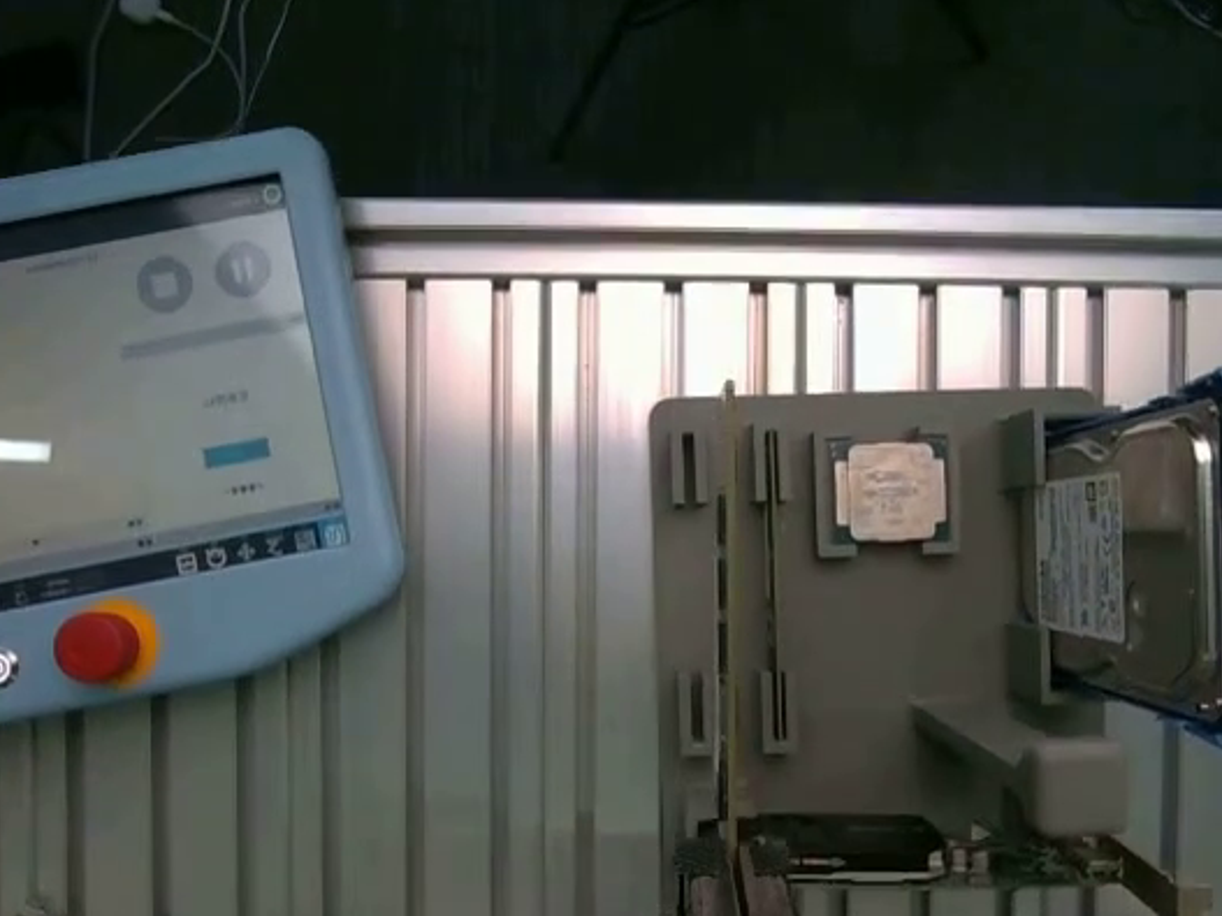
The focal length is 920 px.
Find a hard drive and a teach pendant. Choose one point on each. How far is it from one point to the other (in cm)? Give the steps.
Hard drive: at (1139, 573), depth ≈ 31.5 cm
Teach pendant: at (142, 409), depth ≈ 39.1 cm
Offset across the image ≈ 39.7 cm
Depth offset = 39.1 − 31.5 = 7.6 cm
Total distance = √(offset across the image² + depth offset²) = √(39.7² + 7.6²) = 40.4 cm
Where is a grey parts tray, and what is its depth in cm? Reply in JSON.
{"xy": [861, 687], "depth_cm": 42.0}
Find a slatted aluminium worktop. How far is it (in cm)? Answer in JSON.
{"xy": [513, 687], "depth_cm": 42.3}
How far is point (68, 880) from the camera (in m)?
0.421
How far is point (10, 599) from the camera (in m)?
0.385
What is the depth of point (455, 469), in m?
0.422
